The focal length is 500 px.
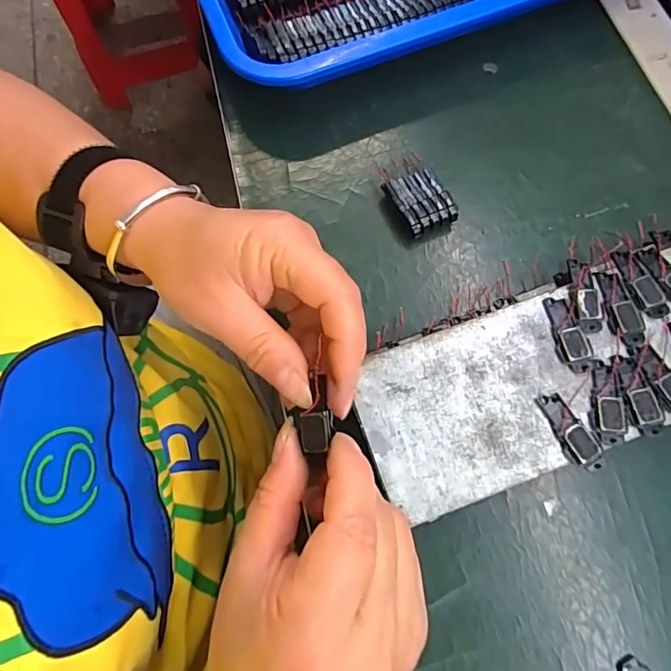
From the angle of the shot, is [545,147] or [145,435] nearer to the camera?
[145,435]

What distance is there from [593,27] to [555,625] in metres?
0.383

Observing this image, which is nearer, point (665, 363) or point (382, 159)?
point (665, 363)

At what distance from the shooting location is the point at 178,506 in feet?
0.969

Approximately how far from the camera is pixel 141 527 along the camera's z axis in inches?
9.93

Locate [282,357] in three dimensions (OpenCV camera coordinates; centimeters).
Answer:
(-2.2, 0.6, 20.9)

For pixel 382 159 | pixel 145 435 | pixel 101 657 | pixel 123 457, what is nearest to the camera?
pixel 101 657

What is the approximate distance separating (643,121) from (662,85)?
37mm

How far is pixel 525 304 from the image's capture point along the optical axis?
0.868 feet

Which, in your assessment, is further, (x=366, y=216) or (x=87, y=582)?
(x=366, y=216)

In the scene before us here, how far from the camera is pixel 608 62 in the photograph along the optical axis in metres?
0.330

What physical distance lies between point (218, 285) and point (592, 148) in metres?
0.264

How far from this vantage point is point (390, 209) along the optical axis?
1.003 ft

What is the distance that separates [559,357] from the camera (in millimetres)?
259

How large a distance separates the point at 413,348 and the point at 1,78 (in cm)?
29.3

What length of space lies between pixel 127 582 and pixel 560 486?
8.35 inches

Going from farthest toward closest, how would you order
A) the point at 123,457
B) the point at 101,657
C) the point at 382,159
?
the point at 382,159, the point at 123,457, the point at 101,657

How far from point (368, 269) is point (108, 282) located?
153mm

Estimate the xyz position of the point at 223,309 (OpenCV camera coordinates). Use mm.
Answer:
(-47, -13, 205)

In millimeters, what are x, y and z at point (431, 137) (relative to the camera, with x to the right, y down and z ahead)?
(64, -136, 317)

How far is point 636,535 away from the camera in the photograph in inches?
10.55

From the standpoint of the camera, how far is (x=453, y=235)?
302mm

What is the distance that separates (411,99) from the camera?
324 millimetres
